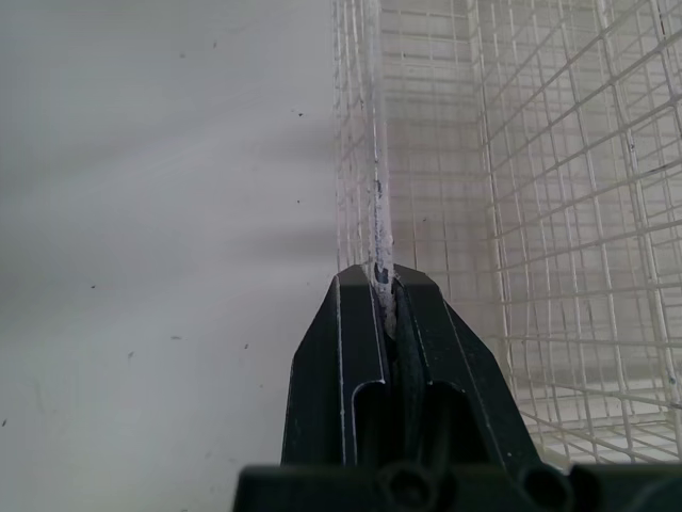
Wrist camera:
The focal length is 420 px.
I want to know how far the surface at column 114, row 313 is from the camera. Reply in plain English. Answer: The surface at column 114, row 313 sits 165 mm from the camera.
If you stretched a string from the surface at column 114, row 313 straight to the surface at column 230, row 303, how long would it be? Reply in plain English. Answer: distance from the surface at column 114, row 313 to the surface at column 230, row 303 is roughly 46 mm
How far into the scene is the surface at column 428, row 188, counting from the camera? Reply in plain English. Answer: Measured from the camera, the surface at column 428, row 188 is 196 mm away.
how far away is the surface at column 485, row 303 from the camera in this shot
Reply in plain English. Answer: In camera coordinates, the surface at column 485, row 303 has a depth of 186 mm.
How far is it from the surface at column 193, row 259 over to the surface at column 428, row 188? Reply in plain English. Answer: The distance from the surface at column 193, row 259 to the surface at column 428, row 188 is 111 mm.
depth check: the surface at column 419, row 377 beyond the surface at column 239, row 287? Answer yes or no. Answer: no
